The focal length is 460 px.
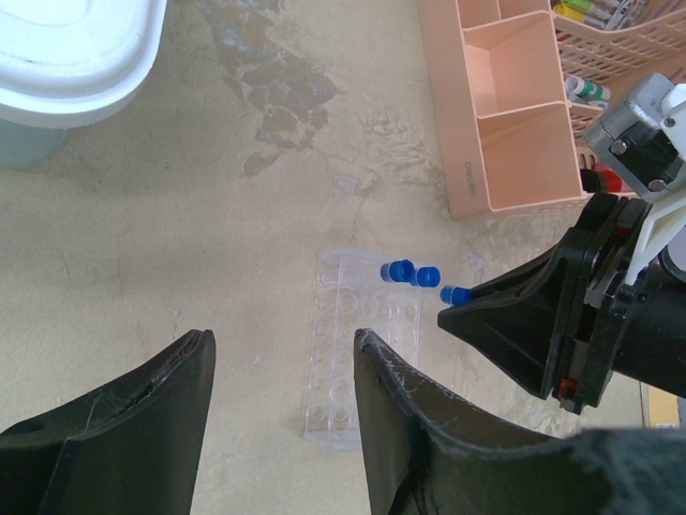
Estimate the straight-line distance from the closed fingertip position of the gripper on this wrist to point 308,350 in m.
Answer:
0.183

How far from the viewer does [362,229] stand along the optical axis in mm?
370

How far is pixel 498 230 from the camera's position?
0.476 m

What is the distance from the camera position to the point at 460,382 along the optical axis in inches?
16.34

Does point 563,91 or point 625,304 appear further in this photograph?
point 563,91

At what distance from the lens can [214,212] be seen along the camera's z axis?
0.296 m

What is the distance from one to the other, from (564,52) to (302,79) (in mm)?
308

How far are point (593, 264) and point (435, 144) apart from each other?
25.1cm

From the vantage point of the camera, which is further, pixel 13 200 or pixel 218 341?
pixel 218 341

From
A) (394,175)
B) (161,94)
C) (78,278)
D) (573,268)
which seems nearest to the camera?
(573,268)

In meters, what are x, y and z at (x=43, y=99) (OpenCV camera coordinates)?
(-0.079, -0.041, 0.114)

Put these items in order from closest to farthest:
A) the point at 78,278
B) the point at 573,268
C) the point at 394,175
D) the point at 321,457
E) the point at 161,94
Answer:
the point at 573,268 → the point at 78,278 → the point at 161,94 → the point at 321,457 → the point at 394,175

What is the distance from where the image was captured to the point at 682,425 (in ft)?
2.120

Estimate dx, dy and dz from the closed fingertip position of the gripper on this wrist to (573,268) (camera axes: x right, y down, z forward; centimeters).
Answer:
(12.4, -2.1, 7.0)

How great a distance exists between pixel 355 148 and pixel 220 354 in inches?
7.65

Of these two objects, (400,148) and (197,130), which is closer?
(197,130)

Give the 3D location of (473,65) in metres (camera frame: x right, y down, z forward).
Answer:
(0.121, -0.179, 0.442)

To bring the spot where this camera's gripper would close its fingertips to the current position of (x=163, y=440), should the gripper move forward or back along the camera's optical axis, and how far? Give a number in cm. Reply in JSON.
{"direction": "back", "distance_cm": 5.7}

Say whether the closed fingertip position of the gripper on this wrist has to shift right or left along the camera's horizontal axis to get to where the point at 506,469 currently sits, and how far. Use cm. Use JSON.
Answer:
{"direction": "right", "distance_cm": 3.5}

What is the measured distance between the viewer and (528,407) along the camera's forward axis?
47.0 cm

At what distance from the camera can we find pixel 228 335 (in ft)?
0.955

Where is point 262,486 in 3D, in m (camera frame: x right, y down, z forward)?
(-0.053, 0.148, 0.292)

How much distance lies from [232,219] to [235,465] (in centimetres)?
15.7

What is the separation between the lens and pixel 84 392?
0.237 metres

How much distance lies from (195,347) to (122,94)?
0.074 m

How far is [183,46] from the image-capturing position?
297 millimetres

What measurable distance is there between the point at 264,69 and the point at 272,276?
0.497 ft
